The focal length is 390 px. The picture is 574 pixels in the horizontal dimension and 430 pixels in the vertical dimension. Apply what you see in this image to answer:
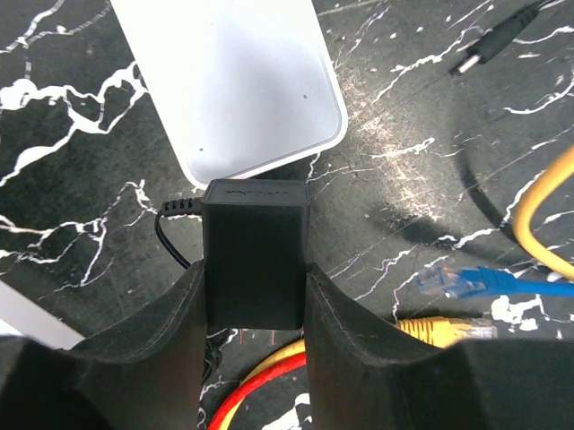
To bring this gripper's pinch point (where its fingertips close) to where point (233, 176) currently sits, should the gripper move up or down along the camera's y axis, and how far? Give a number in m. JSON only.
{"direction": "up", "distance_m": 0.037}

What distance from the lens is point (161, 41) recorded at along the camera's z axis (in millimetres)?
165

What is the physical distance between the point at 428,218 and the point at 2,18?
212 millimetres

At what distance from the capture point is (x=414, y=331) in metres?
0.187

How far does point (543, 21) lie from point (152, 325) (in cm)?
18.0

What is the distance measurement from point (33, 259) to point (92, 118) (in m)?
0.084

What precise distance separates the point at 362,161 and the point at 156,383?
0.135m

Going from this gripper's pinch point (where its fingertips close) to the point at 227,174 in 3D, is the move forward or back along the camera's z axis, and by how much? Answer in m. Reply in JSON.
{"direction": "forward", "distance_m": 0.031}

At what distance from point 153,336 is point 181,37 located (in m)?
0.135

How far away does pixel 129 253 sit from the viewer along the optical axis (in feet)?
0.632

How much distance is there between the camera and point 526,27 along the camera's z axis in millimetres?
159

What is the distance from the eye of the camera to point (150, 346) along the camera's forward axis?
0.068 meters

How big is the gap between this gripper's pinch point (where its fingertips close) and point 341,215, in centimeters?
5.8

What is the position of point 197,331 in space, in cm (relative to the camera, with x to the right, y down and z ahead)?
(-2.4, 3.2, 10.4)

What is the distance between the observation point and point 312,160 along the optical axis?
0.579ft

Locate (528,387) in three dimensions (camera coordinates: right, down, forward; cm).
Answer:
(2.0, 1.4, 3.3)

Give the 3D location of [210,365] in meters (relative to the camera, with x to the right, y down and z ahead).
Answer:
(-0.042, 0.081, 0.207)

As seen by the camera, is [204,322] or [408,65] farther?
[408,65]

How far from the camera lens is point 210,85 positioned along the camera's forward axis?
16.9 centimetres

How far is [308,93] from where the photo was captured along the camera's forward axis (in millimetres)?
169

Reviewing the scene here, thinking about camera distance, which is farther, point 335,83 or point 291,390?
point 291,390

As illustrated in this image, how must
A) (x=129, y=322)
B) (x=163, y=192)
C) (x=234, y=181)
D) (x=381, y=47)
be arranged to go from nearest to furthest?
(x=129, y=322), (x=234, y=181), (x=381, y=47), (x=163, y=192)

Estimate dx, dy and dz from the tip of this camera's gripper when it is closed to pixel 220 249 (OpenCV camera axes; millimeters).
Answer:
(-5, -7, -17)

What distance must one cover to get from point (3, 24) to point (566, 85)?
0.243 meters

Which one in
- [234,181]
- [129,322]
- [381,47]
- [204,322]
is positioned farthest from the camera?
[381,47]

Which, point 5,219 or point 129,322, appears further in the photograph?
point 5,219

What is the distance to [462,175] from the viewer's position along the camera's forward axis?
175 mm
